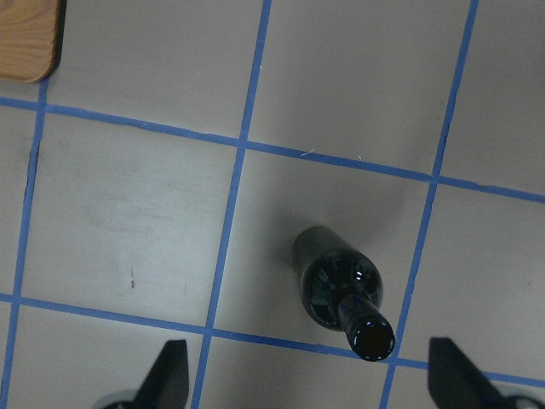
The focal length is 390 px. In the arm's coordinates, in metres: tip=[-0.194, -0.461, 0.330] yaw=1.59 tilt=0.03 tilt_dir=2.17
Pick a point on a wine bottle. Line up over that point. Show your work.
Wine bottle: at (341, 281)
Spot straight below the gripper: (278, 228)
Gap right in the picture ≈ 0.046 m
Gap up in the picture ≈ -0.018 m
Picture right, in the arm's axes = (cos(yaw), sin(yaw)) = (cos(1.59), sin(1.59)) = (-0.019, 1.000)
Picture up, in the arm's axes = (-sin(yaw), cos(yaw)) = (-1.000, -0.019)
Move = gap right × picture right + gap up × picture up = 0.046 × (-0.019, 1.000) + (-0.018) × (-1.000, -0.019) = (0.017, 0.046) m
New position = tip + move = (-0.194, -0.461) + (0.017, 0.046) = (-0.177, -0.415) m
Length of the move = √(0.017² + 0.046²) = 0.049 m
Already lined up (within 0.02 m)? 0.049 ≥ 0.02, so no
